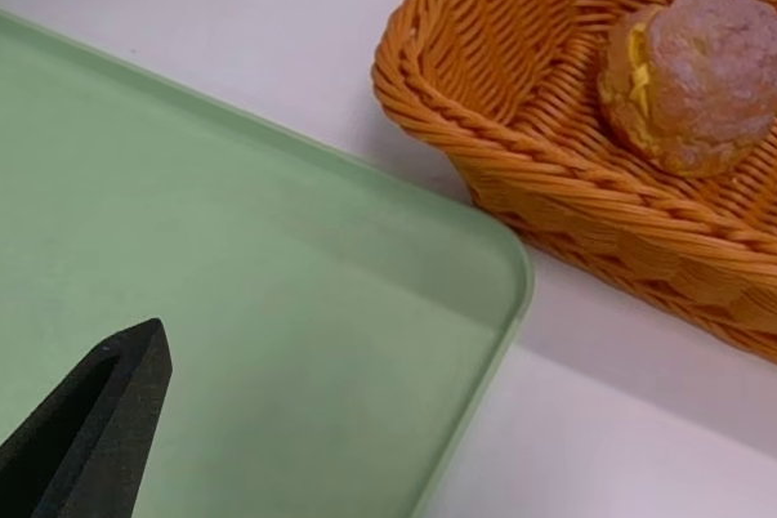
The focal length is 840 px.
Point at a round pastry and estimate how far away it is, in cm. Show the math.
Position in the image: (697, 65)
Opposite edges: (665, 6), (737, 160)
Span in pixels = sqrt((737 - 665)**2 + (160 - 6)**2) = 170 px
True span ~ 6.9 cm
Distance = focal length * true span / span in pixels = 840 * 6.9 / 170 = 34.1 cm
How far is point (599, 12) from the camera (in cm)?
39.2
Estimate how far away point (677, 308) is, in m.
0.335
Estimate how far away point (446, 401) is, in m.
0.317
